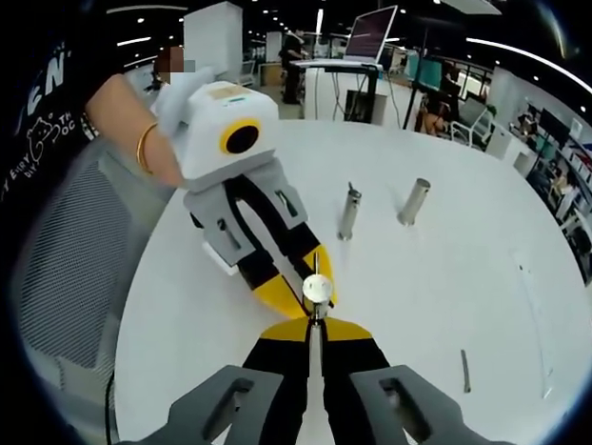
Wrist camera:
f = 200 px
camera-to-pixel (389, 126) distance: 1.78 meters
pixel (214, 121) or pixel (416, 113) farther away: pixel (416, 113)
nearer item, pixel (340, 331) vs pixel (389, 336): pixel (340, 331)
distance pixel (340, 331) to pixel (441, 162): 0.47 meters
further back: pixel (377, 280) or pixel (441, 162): pixel (441, 162)
